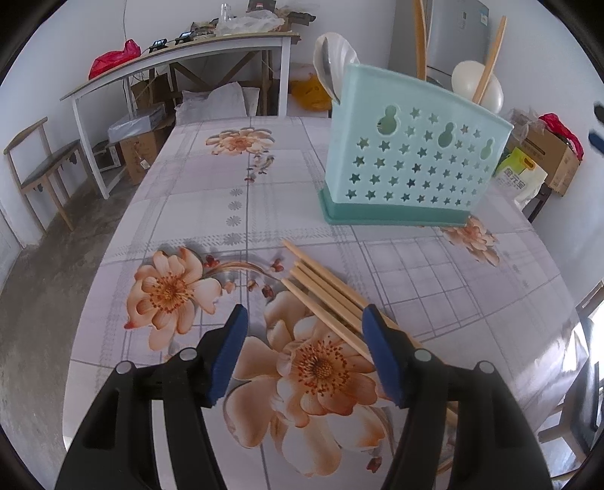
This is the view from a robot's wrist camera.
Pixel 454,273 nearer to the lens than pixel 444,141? no
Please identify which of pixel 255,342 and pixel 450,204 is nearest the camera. pixel 255,342
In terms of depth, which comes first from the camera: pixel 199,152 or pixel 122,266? pixel 122,266
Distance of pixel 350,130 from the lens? 15.1 centimeters
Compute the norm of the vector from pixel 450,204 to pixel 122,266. 33.6 centimeters
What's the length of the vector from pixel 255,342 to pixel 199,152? 30.4 centimeters
